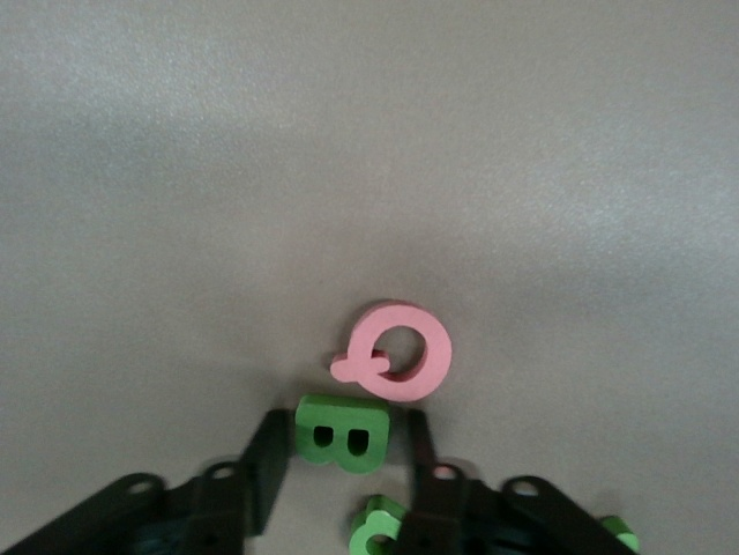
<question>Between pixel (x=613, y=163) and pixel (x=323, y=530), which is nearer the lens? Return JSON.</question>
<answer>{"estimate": "pixel (x=613, y=163)"}</answer>
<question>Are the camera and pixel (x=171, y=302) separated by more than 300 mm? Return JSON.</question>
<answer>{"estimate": false}</answer>
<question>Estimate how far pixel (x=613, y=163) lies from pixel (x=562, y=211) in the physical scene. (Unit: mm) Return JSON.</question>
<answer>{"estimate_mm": 20}</answer>
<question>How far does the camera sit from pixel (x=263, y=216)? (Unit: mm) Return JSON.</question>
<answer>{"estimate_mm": 141}</answer>
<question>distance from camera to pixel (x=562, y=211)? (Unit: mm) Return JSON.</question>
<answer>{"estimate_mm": 139}</answer>
